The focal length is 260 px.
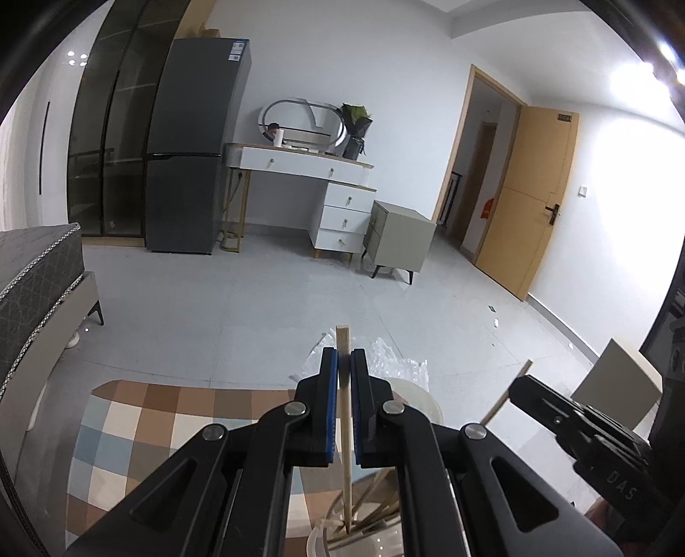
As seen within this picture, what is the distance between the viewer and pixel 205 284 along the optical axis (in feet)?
4.198

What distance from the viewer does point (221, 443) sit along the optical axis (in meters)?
0.061

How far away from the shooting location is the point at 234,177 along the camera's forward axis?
1704 mm

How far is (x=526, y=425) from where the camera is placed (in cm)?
85.8

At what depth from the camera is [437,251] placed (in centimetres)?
294.6

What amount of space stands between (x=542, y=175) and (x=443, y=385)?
238.5cm

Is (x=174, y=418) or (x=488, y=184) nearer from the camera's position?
(x=174, y=418)

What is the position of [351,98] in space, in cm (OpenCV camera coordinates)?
(8.0, -149.6, 164.3)

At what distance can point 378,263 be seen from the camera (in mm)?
1765

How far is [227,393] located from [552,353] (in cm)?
207.7

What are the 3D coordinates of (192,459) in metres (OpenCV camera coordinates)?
(-0.040, 0.045, 0.052)

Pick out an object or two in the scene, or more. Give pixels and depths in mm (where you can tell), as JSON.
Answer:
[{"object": "squared wooden chopstick", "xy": [344, 428]}, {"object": "pale holder", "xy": [338, 537]}, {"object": "checked rug", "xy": [141, 428], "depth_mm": 273}, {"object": "dark fridge", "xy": [192, 145], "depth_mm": 1167}, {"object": "white dressing table", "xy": [308, 167], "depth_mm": 1490}]

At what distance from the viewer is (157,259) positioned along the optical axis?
1.358 metres

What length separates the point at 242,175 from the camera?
1.727 metres

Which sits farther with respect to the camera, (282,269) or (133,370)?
(282,269)

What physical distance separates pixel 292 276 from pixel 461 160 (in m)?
3.530

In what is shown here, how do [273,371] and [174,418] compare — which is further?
[273,371]

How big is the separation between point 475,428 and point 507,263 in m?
2.934
